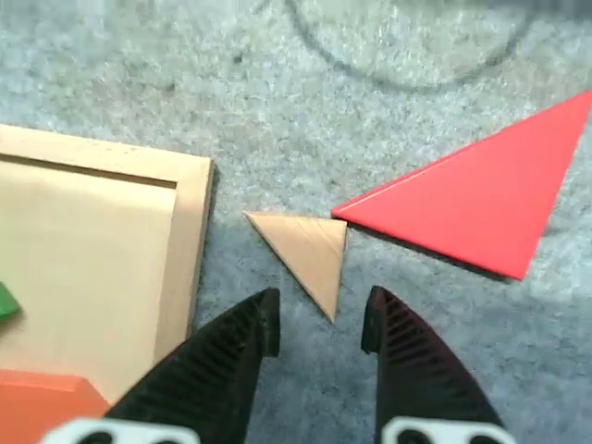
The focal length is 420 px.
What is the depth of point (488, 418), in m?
0.079
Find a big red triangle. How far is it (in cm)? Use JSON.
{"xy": [481, 203], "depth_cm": 13.8}
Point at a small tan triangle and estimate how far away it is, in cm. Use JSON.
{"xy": [311, 245], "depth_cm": 13.8}
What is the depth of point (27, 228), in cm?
14.4
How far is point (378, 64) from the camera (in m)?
0.145
